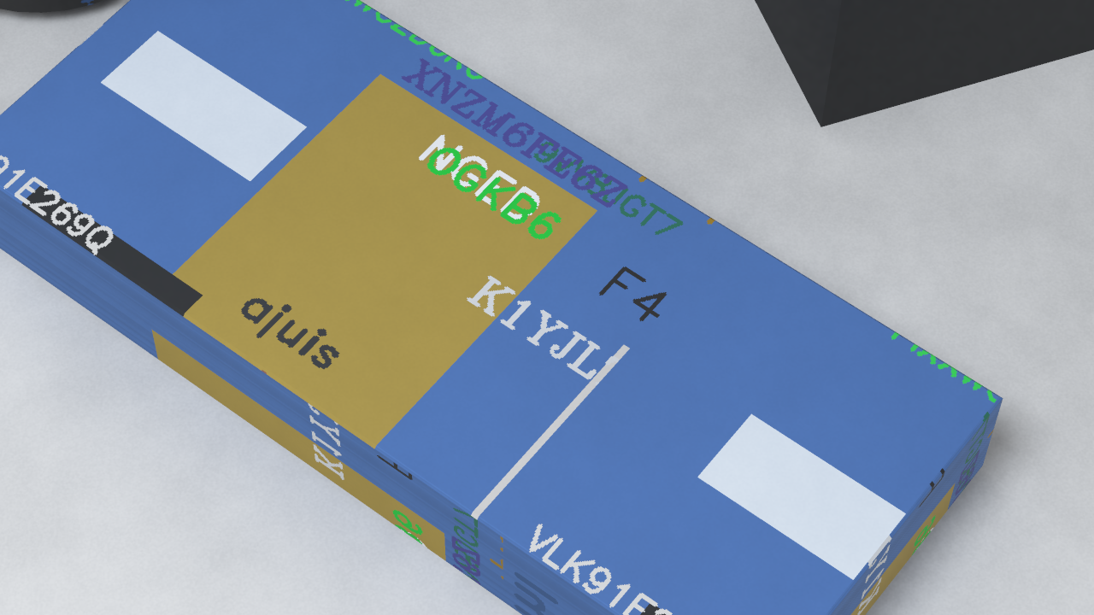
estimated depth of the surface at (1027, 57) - 72.7 centimeters
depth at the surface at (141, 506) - 65.0 centimeters
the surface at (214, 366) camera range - 65.2 centimeters
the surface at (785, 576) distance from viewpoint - 60.3 centimeters
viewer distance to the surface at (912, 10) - 68.9 centimeters
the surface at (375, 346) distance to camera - 63.7 centimeters
